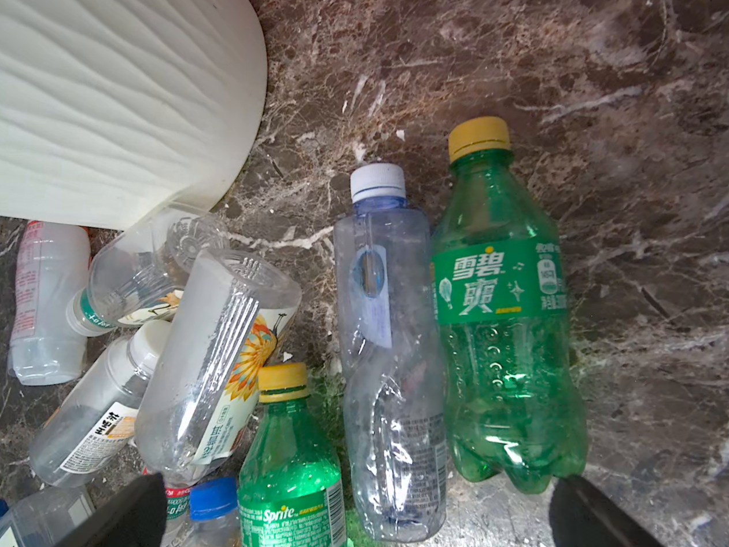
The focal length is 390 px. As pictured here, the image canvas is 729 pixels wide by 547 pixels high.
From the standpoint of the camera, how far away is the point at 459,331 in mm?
180

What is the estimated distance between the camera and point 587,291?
0.690ft

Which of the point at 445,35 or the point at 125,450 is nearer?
the point at 445,35

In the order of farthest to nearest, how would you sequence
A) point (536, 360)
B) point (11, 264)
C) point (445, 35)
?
point (11, 264) → point (445, 35) → point (536, 360)

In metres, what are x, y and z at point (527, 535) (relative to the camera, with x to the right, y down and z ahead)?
(0.088, 0.131, 0.213)

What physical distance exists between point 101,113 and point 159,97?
3.4cm

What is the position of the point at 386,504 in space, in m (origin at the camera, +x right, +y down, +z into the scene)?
(0.010, 0.106, 0.192)

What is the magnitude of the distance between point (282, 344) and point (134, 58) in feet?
0.583

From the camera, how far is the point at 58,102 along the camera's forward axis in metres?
0.187

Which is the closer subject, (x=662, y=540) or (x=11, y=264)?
(x=662, y=540)

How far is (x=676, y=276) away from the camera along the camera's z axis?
19.5 centimetres

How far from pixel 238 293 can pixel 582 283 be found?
19.0cm

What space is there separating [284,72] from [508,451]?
28.4 cm

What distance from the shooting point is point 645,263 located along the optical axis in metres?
0.201

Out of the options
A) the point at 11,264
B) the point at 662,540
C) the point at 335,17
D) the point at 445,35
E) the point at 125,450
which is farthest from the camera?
the point at 11,264

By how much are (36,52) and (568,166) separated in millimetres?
266

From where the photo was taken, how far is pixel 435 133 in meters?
0.251

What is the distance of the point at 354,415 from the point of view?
203 mm

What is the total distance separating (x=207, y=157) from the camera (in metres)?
0.277

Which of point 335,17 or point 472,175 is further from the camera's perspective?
point 335,17

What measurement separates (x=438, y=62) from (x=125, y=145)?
0.654ft

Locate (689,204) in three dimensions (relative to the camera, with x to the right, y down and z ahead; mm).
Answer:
(160, -32, 195)

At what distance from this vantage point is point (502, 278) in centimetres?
16.8
